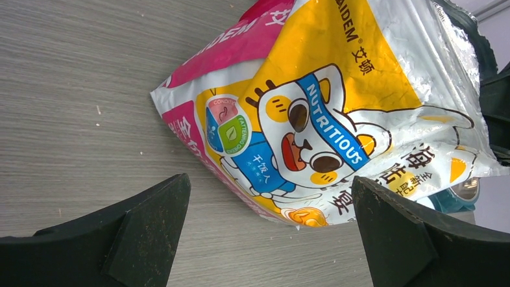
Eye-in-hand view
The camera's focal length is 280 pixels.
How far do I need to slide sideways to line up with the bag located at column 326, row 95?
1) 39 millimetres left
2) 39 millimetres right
2) 39 millimetres right
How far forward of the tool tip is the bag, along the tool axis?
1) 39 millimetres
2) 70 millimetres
2) 70 millimetres
